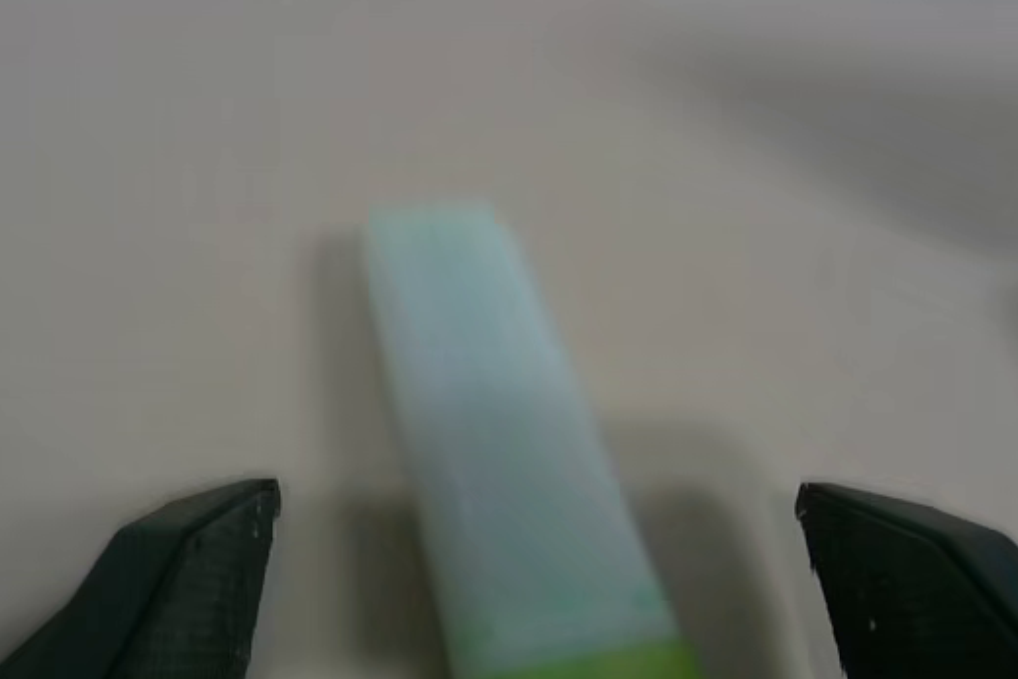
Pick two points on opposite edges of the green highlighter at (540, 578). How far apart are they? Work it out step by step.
Actual size ~ 2.5 cm
Edge pixels: (442, 614), (639, 543)
Size in pixels = sqrt((639 - 442)**2 + (614 - 543)**2) = 209 px
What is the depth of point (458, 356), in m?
0.105
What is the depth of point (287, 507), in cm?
10.6
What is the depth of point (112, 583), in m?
0.067
